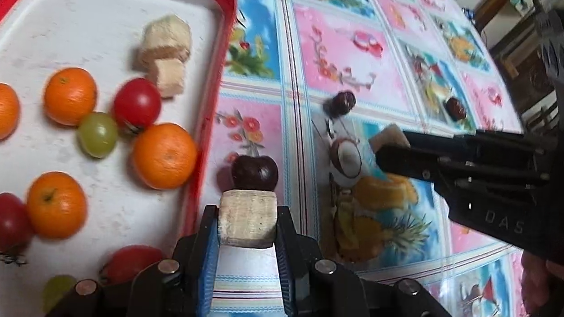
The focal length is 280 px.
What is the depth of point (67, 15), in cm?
18.2
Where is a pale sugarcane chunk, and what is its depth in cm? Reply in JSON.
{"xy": [248, 214], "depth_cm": 10.8}
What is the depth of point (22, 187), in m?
0.122
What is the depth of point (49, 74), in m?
0.157
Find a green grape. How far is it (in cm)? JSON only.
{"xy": [98, 128], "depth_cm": 13.6}
